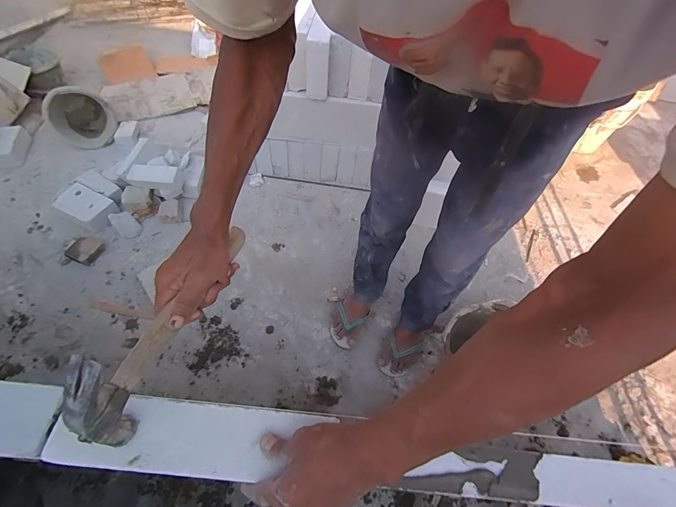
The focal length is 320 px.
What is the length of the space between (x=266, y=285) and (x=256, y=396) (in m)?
0.378

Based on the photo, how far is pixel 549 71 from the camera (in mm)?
221

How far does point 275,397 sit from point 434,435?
82.0cm

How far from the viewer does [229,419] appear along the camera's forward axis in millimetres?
380

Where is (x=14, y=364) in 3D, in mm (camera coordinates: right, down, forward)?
(-996, 342, 972)

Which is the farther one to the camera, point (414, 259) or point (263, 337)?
point (414, 259)

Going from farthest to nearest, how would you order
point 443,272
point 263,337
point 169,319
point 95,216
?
point 95,216, point 263,337, point 443,272, point 169,319

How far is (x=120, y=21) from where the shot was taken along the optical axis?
2.052 m

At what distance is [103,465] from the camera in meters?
0.338

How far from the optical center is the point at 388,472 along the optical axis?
27.2 cm

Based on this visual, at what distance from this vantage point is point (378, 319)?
112.8 centimetres

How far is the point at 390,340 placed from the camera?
1.056 metres

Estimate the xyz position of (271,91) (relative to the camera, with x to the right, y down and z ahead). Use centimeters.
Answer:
(-8.3, -20.1, 38.9)

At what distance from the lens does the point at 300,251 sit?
4.192ft

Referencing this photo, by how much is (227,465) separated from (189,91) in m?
1.885

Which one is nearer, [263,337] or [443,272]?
[443,272]

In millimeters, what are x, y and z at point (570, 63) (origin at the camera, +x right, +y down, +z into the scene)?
(151, -123, 205)

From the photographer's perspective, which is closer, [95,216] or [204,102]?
[95,216]

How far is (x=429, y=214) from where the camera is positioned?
1247mm

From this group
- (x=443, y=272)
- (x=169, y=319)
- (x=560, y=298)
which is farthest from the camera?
(x=443, y=272)

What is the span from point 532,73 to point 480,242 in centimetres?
44.4

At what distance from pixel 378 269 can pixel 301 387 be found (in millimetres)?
443

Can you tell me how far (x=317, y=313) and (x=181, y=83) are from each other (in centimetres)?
153.1
